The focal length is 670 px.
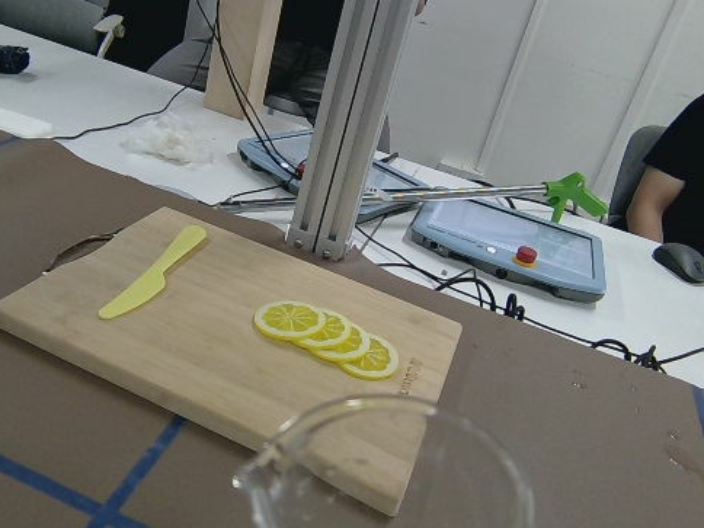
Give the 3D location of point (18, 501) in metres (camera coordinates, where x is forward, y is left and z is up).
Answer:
(0.385, 0.192, -0.136)

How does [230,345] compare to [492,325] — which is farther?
[492,325]

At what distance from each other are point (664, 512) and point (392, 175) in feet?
2.557

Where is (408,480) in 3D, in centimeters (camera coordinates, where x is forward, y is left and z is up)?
(45.6, -3.7, -14.3)

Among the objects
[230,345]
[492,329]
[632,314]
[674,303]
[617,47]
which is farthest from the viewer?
[617,47]

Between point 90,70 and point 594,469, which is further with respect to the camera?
point 90,70

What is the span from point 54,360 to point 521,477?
1.143 ft

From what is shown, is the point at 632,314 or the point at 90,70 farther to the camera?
the point at 90,70

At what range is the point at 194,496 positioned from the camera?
420 mm

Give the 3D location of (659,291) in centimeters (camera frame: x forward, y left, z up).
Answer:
(111.6, -49.7, -4.4)

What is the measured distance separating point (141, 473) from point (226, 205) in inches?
22.89

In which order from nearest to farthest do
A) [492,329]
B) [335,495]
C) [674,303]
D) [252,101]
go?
[335,495], [492,329], [674,303], [252,101]

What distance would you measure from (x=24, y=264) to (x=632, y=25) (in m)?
2.230

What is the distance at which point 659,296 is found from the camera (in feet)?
3.607

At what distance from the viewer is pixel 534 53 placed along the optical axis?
7.790 feet

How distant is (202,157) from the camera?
1121 millimetres

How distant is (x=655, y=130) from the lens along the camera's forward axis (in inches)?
67.65

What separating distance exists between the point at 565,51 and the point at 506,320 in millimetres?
1919

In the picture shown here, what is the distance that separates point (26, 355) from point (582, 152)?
2318mm

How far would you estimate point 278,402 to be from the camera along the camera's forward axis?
488 millimetres

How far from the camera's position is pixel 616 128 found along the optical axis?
2416 mm

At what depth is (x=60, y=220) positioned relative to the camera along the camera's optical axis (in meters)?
0.657

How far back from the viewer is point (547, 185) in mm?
1169
